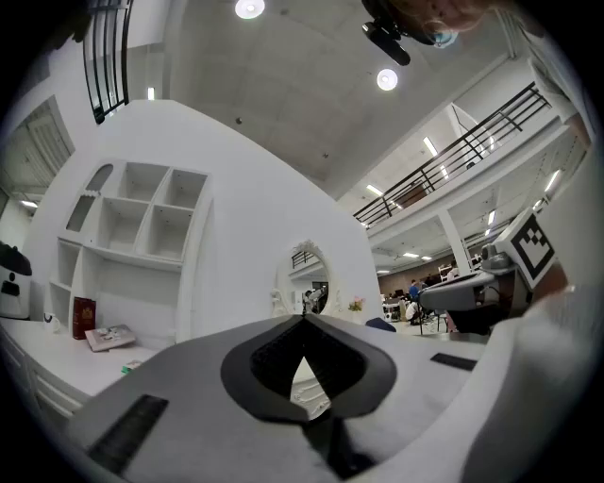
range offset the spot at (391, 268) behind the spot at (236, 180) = 5.39 m
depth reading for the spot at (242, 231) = 1.07 m
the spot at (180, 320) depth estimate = 0.49 m
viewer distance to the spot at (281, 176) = 1.54 m
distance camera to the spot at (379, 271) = 6.51 m
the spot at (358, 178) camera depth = 4.64 m
